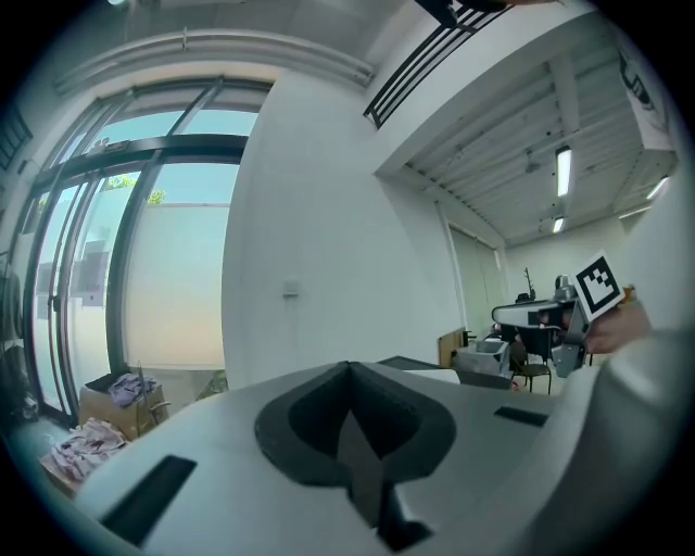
* **far object the spot at (401, 216) vs the spot at (332, 175):** The spot at (401, 216).
* **depth reading for the spot at (420, 171):** 5.5 ft.
* **measured depth of the spot at (279, 197):** 3.1 ft.
* **closest to lens, the spot at (490, 256) or the spot at (408, 290):** The spot at (408, 290).
* **range to the spot at (237, 158):** 3.5 ft.
* **the spot at (237, 158) ↔ the spot at (401, 216) distance:** 5.3 ft.
